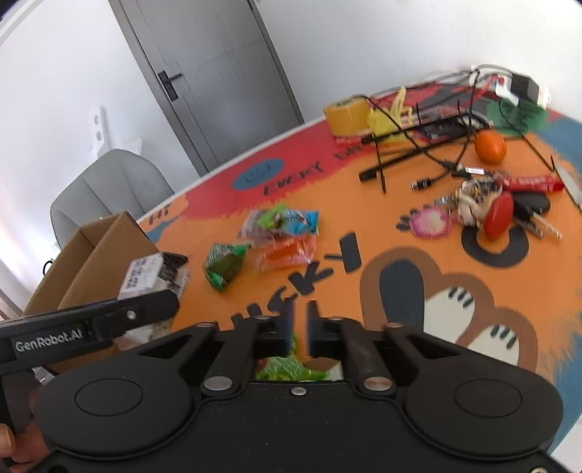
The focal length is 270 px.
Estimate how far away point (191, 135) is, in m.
1.708
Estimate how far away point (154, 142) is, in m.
1.623
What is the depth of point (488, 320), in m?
0.151
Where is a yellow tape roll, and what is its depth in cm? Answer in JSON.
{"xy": [346, 115], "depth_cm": 41.3}
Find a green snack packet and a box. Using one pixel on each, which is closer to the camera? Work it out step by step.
Green snack packet: pixel (223, 263), depth ≈ 25.3 cm
Box: pixel (87, 273), depth ≈ 21.6 cm
Compare the depths: 21.6 < 25.3
Answer: box
